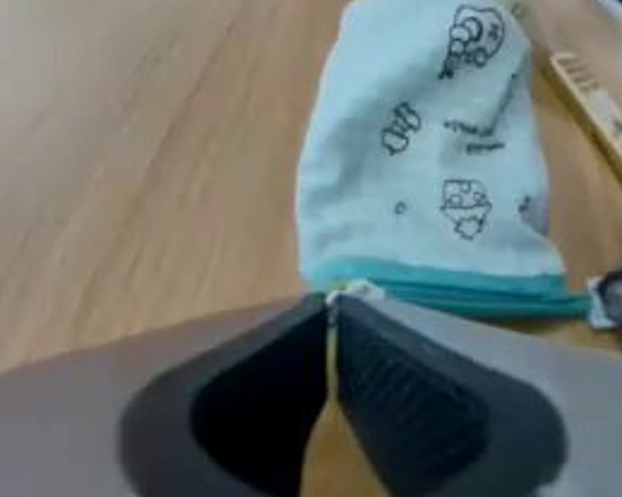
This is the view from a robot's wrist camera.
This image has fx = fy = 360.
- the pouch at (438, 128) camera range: 6.3 inches
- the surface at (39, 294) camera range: 4.4 inches
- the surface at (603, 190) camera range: 9.4 inches
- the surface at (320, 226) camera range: 5.8 inches
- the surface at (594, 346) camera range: 7.4 inches
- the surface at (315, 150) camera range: 5.9 inches
